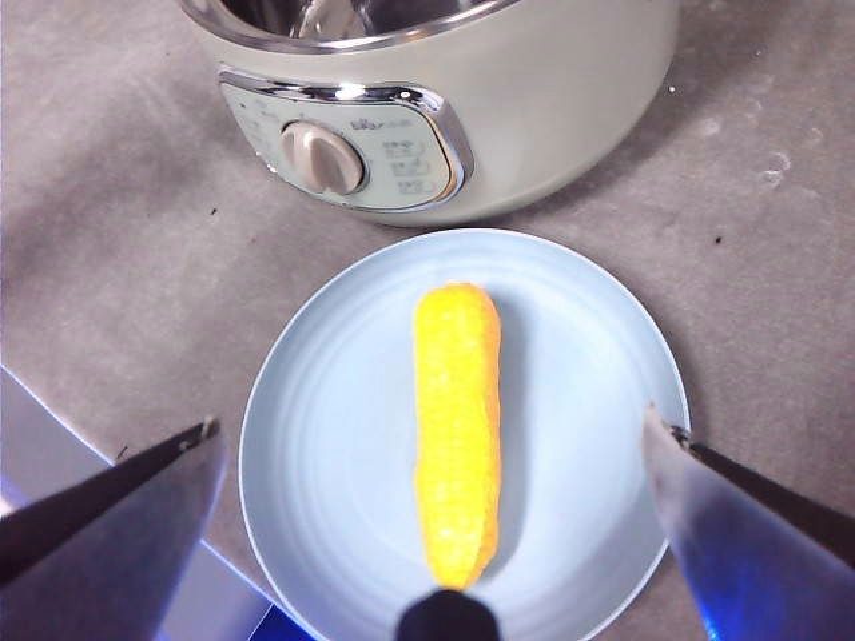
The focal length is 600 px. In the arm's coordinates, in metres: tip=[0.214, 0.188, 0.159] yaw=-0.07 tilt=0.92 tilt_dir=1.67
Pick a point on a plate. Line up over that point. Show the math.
Plate: at (321, 441)
Spot straight below the gripper: (509, 551)
Error right in the picture ~ -0.089 m
Error up in the picture ~ 0.053 m
Picture right, in the arm's axes = (cos(yaw), sin(yaw)) = (cos(-0.07), sin(-0.07)) = (0.998, -0.070)
Picture up, in the arm's axes = (-sin(yaw), cos(yaw)) = (0.070, 0.998)
Move = error right * picture right + error up * picture up = -0.089 * (0.998, -0.070) + 0.053 * (0.070, 0.998) = (-0.085, 0.059) m
Goal = tip + move = (0.214, 0.188) + (-0.085, 0.059) = (0.129, 0.247) m
Length of the move = sqrt((-0.085)**2 + 0.059**2) = 0.103 m
Lined up before the move (within 0.02 m)? 0.103 >= 0.02, so no
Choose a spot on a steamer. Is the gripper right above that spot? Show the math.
Steamer: at (535, 120)
Spot straight below the gripper: (509, 551)
Error right in the picture ~ 0.030 m
Error up in the picture ~ 0.161 m
Picture right, in the arm's axes = (cos(yaw), sin(yaw)) = (cos(-0.07), sin(-0.07)) = (0.998, -0.070)
Picture up, in the arm's axes = (-sin(yaw), cos(yaw)) = (0.070, 0.998)
Move = error right * picture right + error up * picture up = 0.030 * (0.998, -0.070) + 0.161 * (0.070, 0.998) = (0.041, 0.159) m
Goal = tip + move = (0.214, 0.188) + (0.041, 0.159) = (0.255, 0.347) m
Length of the move = sqrt(0.041**2 + 0.159**2) = 0.164 m
Lined up (within 0.02 m)? 0.164 >= 0.02, so no
